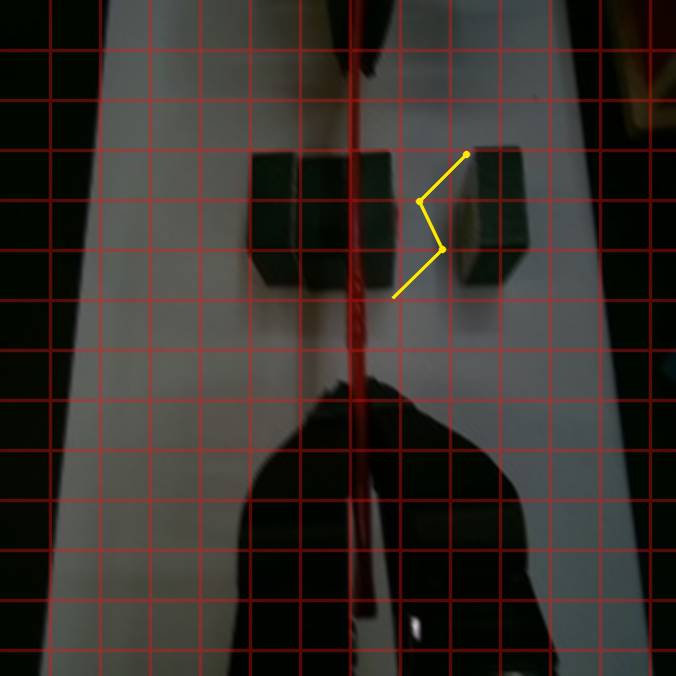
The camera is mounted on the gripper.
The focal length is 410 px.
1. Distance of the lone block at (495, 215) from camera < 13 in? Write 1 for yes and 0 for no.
1
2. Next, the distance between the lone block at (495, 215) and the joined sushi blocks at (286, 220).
Approximately 3.5 in.
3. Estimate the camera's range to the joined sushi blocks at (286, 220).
7.2 in from the camera.
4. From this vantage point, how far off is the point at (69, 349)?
Somewhere near 8.6 in.
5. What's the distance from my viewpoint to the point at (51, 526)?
Roughly 8.0 in from the viewpoint.
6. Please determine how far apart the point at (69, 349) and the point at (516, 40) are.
Estimated: 11.0 in.
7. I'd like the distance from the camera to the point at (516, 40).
9.1 in, roughly.
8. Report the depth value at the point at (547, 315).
8.0 in, roughly.
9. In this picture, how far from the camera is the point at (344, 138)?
Estimated at 9.0 in.
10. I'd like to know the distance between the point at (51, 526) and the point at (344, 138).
8.4 in
